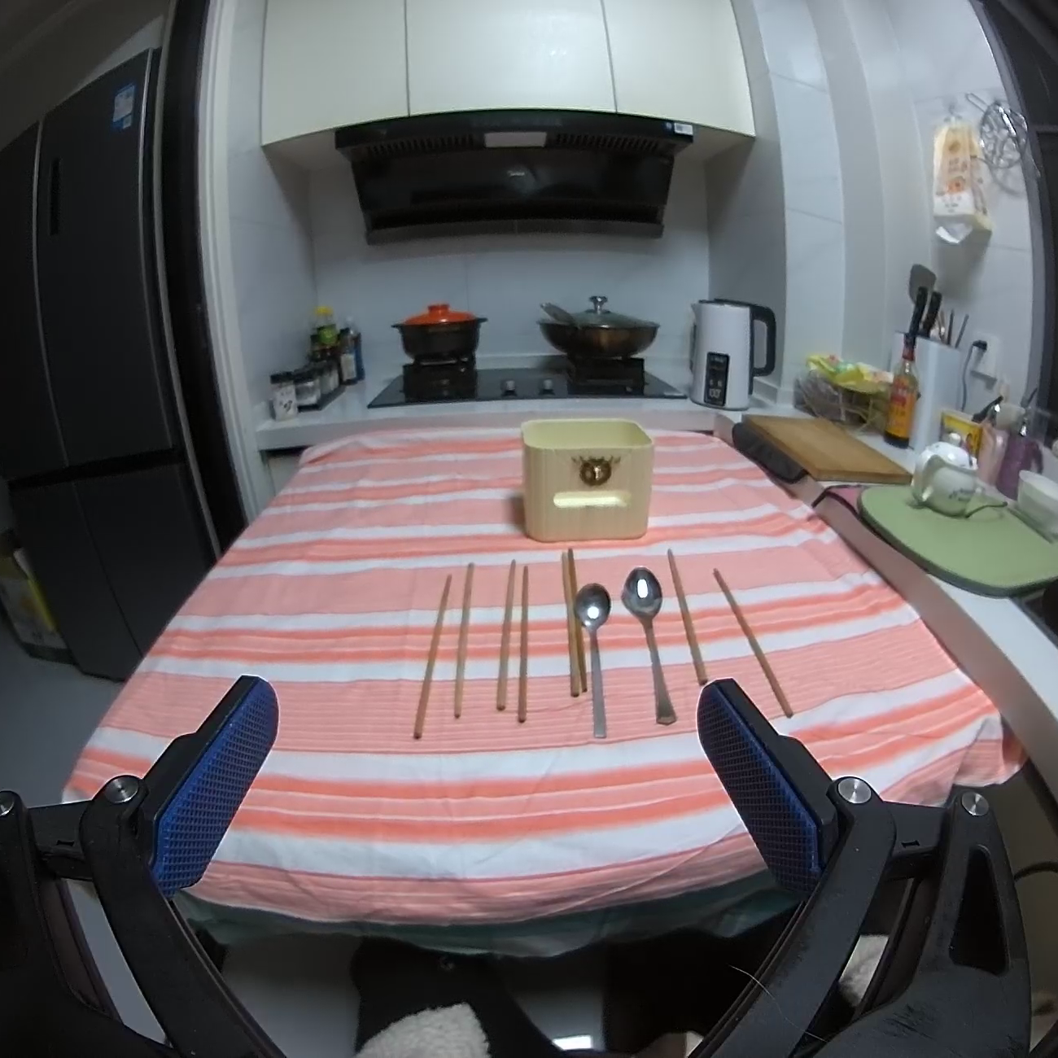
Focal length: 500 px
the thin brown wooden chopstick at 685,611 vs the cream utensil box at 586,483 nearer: the thin brown wooden chopstick
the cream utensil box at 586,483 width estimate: 15.8 cm
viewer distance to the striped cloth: 29.4 cm
